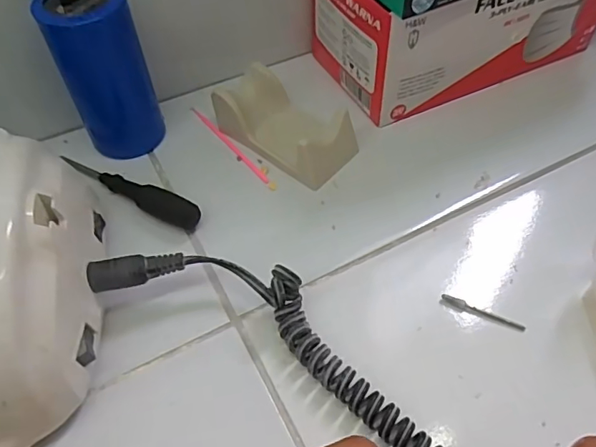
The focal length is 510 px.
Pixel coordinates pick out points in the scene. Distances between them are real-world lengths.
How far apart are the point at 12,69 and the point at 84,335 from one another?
0.221 metres

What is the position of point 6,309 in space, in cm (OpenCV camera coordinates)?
(-11.9, 3.5, 21.3)

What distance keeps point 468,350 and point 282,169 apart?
0.528 ft

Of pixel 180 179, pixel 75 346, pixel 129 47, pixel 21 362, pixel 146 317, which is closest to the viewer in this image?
pixel 21 362

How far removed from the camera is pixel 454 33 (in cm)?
32.4

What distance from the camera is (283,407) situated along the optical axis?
0.816 feet

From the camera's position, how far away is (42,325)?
8.79 inches

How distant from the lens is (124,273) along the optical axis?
10.24 inches

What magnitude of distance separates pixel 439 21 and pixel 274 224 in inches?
6.34

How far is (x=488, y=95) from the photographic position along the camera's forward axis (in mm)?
390

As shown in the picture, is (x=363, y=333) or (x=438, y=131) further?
(x=438, y=131)

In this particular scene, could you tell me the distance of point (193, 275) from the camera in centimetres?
29.5

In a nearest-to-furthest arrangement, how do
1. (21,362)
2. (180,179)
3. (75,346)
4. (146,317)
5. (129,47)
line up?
1. (21,362)
2. (75,346)
3. (146,317)
4. (129,47)
5. (180,179)

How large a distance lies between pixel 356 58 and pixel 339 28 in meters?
0.026

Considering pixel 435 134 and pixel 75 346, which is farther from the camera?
pixel 435 134

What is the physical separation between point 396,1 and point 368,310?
0.562ft

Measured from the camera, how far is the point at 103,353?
266 mm

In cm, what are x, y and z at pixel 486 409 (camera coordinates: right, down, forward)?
(9.0, 8.8, 24.2)

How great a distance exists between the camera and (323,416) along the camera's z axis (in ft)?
0.800

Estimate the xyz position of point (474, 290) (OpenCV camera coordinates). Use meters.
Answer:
(0.097, 0.037, 0.280)

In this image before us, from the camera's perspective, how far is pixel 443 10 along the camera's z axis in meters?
0.304

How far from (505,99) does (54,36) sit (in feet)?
1.025

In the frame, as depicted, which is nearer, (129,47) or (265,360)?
(265,360)
